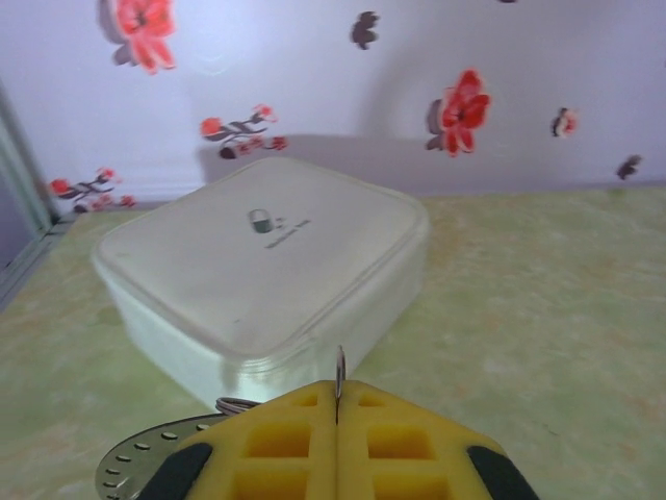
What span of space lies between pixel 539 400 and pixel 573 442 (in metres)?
0.04

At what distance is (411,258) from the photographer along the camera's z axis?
370 millimetres

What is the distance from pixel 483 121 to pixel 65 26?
1.779ft

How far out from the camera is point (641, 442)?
0.996ft

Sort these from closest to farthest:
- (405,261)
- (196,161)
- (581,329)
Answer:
(405,261)
(581,329)
(196,161)

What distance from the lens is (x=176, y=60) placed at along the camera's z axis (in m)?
0.51

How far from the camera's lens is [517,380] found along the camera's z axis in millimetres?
348

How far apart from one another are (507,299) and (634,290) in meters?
0.14

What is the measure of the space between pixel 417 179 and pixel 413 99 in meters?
0.12

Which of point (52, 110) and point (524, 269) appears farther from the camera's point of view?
point (52, 110)

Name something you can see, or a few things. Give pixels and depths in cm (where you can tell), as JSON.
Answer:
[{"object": "keyring", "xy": [339, 370]}, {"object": "white box", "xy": [265, 271], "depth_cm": 32.3}]

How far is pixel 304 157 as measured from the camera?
589 mm

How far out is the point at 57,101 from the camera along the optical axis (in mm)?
523

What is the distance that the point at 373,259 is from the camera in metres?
0.34

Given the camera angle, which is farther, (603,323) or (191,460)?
(603,323)

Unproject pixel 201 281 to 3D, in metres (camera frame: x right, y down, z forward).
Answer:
(-0.101, 0.025, 0.312)

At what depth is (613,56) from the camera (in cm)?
53.4

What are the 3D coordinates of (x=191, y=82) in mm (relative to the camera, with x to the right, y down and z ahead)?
(-181, -214, 521)
